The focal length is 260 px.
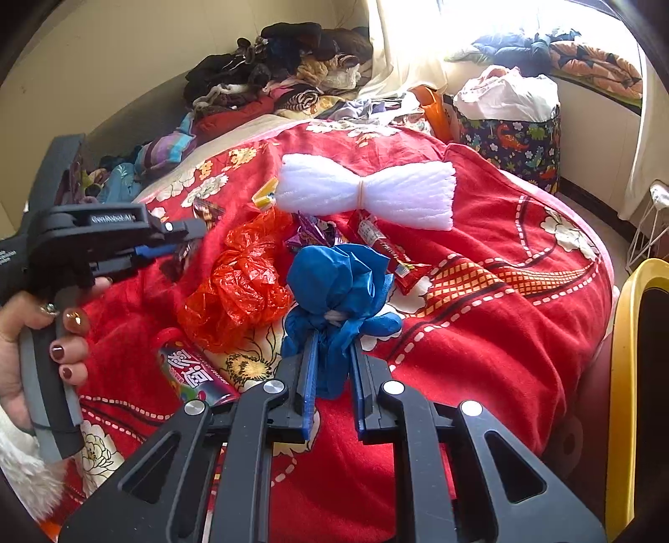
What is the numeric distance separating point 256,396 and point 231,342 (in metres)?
0.10

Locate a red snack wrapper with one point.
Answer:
[392, 255]

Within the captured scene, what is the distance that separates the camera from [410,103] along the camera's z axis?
3.699 ft

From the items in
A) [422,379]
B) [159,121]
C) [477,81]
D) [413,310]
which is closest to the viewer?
[422,379]

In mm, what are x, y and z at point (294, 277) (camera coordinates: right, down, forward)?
(-18, 1, 117)

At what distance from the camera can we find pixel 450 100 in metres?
1.19

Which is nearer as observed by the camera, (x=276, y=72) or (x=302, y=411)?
(x=302, y=411)

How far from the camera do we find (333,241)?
19.7cm

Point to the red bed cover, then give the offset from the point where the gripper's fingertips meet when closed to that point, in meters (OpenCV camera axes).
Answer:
(501, 317), offset (0.109, -0.009, 0.009)

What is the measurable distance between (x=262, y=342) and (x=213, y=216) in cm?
12.3

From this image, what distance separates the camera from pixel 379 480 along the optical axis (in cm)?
9.5

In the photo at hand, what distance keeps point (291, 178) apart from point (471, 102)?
3.274ft

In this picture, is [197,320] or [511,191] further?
[511,191]

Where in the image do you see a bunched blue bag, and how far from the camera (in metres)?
(338, 284), 0.112 metres

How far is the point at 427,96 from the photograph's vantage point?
45.33 inches

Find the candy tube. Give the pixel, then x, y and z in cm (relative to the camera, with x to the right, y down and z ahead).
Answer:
(196, 376), at (-8.5, 6.3, 13.4)

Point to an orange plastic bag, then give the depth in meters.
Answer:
(243, 284), 0.157 meters

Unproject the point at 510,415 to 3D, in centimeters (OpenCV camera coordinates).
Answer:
(10.9, 8.7, 11.1)

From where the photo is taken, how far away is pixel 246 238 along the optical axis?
19.6 cm

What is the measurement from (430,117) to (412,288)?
1462 mm

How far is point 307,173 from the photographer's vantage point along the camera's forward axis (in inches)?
7.47

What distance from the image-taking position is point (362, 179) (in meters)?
0.20
